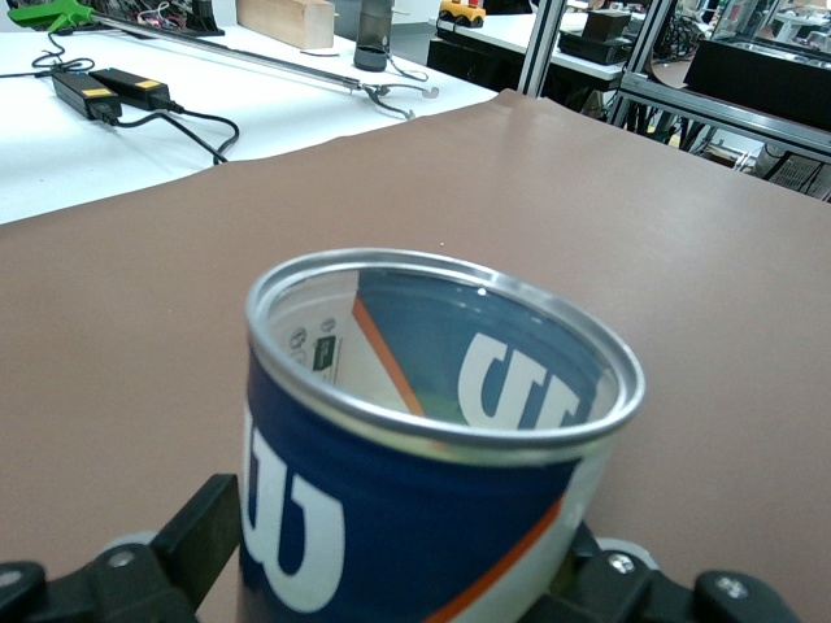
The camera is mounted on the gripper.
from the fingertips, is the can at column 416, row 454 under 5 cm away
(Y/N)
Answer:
N
